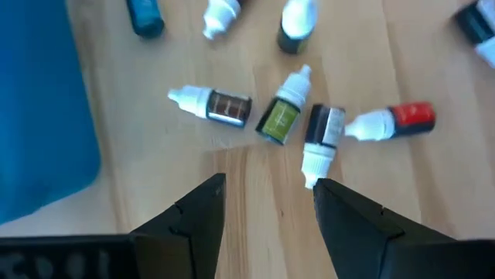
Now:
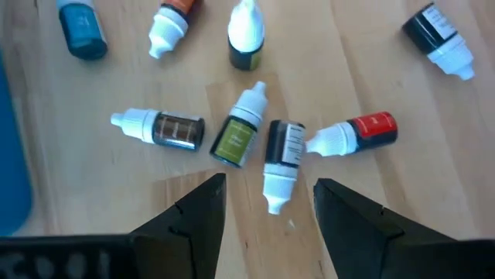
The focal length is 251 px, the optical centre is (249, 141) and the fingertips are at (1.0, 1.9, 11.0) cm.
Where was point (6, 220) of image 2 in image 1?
[78, 177]
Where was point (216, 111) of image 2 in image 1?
[262, 91]
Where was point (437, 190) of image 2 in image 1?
[467, 178]
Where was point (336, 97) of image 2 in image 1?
[377, 83]
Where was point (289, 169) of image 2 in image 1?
[327, 149]
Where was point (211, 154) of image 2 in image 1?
[257, 131]
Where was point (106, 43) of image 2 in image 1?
[164, 21]
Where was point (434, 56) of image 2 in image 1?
[481, 49]
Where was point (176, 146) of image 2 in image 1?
[227, 122]
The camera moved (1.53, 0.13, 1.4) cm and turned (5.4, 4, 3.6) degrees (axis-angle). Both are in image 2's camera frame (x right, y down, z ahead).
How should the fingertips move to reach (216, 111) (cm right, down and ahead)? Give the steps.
Same point in image 1: (262, 91)
Lens distortion: small
Corrected for the turn = (262, 91) rotated by (-5.4, -4, -3.6) degrees = (242, 115)
Parallax in x = 242 − 216 = 26 px
Pixels from centre = 242 − 249 = -7 px
Depth = (focal length × move right − pixels from centre × move ahead) ÷ parallax = (251 × 1.53 − (-7) × 1.4) ÷ 26 = (384.03 − (-9.8)) ÷ 26 = 393.83 ÷ 26 = 15.1 cm
Right of the camera = (x − centre x) × depth ÷ focal length = (216 − 249) × 15.1 ÷ 251 = -2.0 cm
Down from the camera = (y − centre y) × depth ÷ focal length = (111 − 141) × 15.1 ÷ 251 = -1.8 cm
Offset = (right, down, depth) − fingertips = (-2.0, -1.8, 15.1) − (1.0, 1.9, 11.0) = (-3.0, -3.7, 4.1) cm
Between the fingers? no
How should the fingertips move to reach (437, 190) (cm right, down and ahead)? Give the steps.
Same point in image 1: (467, 178)
Lens distortion: small
Corrected for the turn = (467, 178) rotated by (-5.4, -4, -3.6) degrees = (443, 187)
Parallax in x = 443 − 437 = 6 px, too small to triangulate
Depth ≈ 15.3 cm
Right of the camera = (x − centre x) × depth ÷ focal length = (437 − 249) × 15.3 ÷ 251 = 11.5 cm
Down from the camera = (y − centre y) × depth ÷ focal length = (190 − 141) × 15.3 ÷ 251 = 3.0 cm
Offset = (right, down, depth) − fingertips = (11.5, 3.0, 15.3) − (1.0, 1.9, 11.0) = (10.5, 1.1, 4.3) cm
Between the fingers? no
